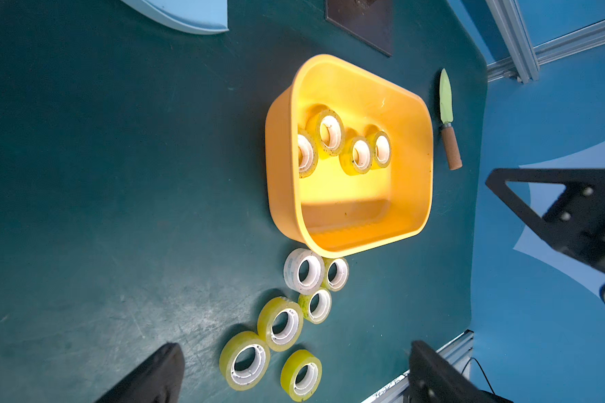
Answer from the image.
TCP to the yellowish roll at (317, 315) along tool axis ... 13 centimetres.
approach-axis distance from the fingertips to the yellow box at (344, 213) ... 21 centimetres.
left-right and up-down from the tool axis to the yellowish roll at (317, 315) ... Right 2 centimetres and down 14 centimetres.
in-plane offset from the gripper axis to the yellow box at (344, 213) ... Right 6 centimetres and down 5 centimetres.
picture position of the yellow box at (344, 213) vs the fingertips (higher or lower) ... Higher.
